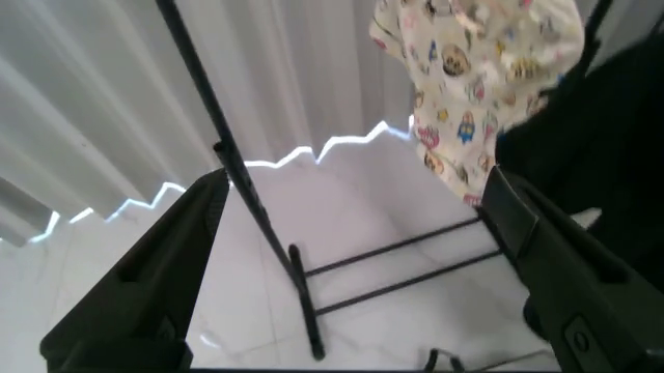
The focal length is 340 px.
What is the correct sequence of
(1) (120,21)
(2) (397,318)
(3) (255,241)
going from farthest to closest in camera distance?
(3) (255,241)
(2) (397,318)
(1) (120,21)

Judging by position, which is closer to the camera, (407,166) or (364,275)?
(364,275)

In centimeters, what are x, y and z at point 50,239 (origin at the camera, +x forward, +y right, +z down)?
(140.7, -118.7, 22.1)

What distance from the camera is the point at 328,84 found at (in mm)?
1295

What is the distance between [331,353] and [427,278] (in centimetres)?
40.9

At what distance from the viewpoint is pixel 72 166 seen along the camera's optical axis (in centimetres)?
125.4

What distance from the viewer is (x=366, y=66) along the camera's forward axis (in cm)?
128.3

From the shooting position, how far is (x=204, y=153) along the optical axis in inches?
54.69

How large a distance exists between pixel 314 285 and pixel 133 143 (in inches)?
34.43

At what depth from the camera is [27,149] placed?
115.1 centimetres

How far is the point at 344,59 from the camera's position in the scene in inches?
48.29

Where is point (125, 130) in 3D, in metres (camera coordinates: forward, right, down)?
(1.218, -0.749, -0.212)

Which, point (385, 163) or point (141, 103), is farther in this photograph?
point (385, 163)

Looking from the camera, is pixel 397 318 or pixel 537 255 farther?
pixel 397 318

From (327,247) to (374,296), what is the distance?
25.6 cm

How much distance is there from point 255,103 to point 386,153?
0.608 metres

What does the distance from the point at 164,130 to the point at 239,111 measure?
0.287 meters

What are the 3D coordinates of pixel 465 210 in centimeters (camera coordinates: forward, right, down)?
(130.0, 52.5, 8.9)

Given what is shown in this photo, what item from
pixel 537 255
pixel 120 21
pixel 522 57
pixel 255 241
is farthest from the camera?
pixel 255 241

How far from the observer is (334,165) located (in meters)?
1.493

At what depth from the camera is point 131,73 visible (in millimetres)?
1055

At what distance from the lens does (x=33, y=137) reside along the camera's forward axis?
112.7 centimetres

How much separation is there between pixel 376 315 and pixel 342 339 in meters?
0.132
